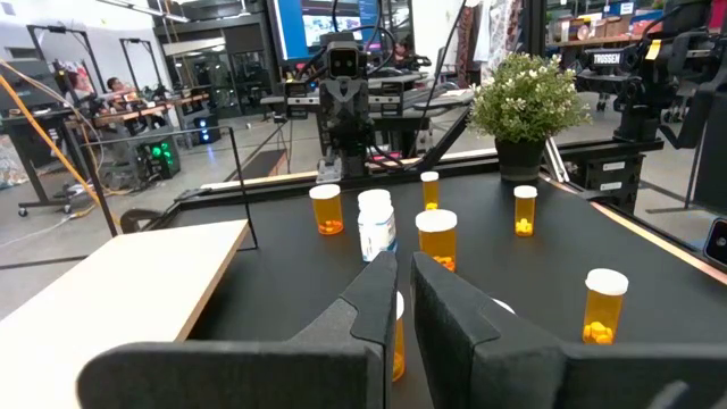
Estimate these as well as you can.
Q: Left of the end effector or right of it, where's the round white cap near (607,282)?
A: Right
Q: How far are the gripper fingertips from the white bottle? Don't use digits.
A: Thirty-three centimetres
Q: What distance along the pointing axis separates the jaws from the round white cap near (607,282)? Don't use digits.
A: Fifteen centimetres
